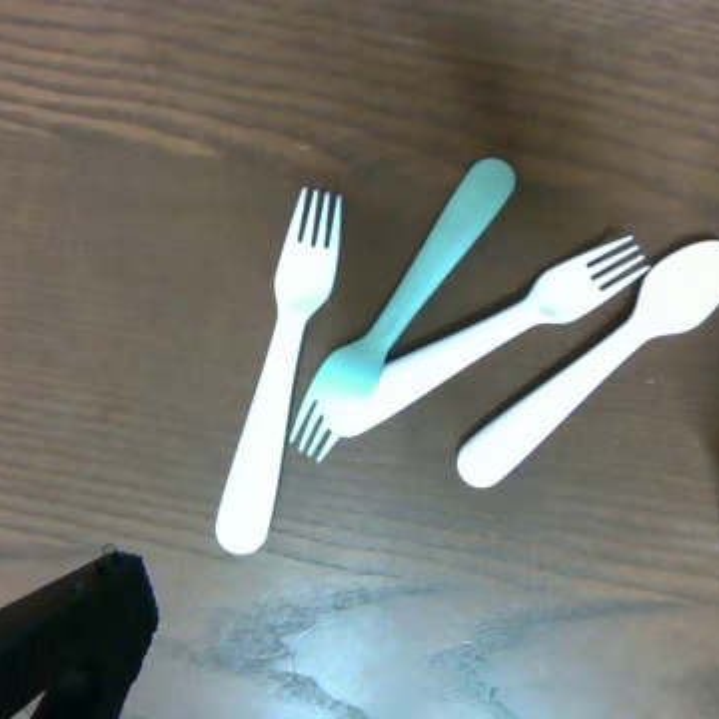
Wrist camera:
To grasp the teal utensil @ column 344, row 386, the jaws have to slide left.
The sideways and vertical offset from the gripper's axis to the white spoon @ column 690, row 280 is 11cm right and 3cm down.
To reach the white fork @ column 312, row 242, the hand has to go left.
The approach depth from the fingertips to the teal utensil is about 18cm.
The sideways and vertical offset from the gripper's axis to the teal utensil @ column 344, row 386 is 4cm left and 6cm down.
